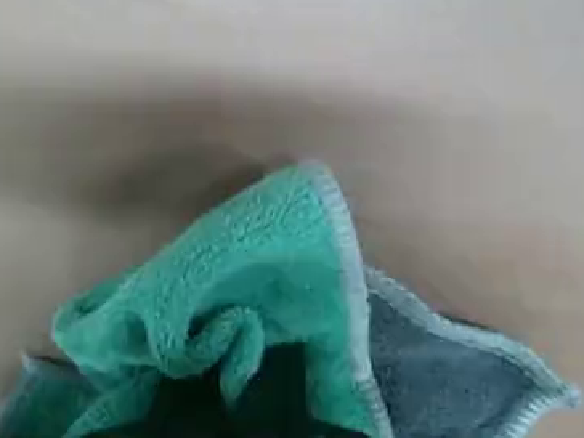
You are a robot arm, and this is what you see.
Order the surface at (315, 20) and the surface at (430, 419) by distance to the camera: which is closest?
The surface at (315, 20)

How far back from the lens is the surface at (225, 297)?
Roughly 13.4 cm

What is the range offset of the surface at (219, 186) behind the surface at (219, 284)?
Roughly 2.8 cm

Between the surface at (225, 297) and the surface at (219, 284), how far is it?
Roughly 0.4 cm

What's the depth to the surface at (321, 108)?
Roughly 15.6 cm

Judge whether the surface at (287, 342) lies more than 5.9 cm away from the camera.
Yes

